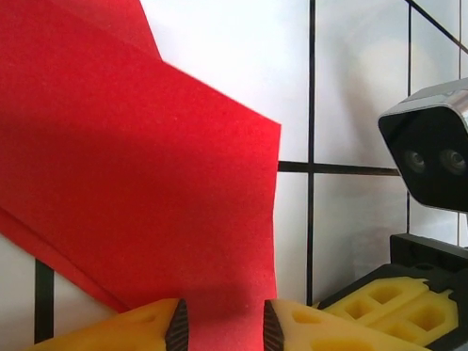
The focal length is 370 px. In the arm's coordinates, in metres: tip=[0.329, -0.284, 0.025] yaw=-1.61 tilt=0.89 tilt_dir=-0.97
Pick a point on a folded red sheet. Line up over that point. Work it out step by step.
Folded red sheet: at (100, 168)
Going straight down, the gripper lands at: (194, 304)
Error right in the picture ≈ -0.026 m
Error up in the picture ≈ 0.036 m
Picture right, in the arm's axes = (cos(yaw), sin(yaw)) = (cos(-1.61), sin(-1.61)) = (-0.039, -0.999)
Picture up, in the arm's axes = (-sin(yaw), cos(yaw)) = (0.999, -0.039)
Move = error right × picture right + error up × picture up = -0.026 × (-0.039, -0.999) + 0.036 × (0.999, -0.039) = (0.037, 0.025) m
Target = tip + move = (0.329, -0.284) + (0.037, 0.025) = (0.366, -0.259) m
Length of the move = √(0.037² + 0.025²) = 0.045 m
Lined up already (within 0.02 m)? 0.045 ≥ 0.02, so no
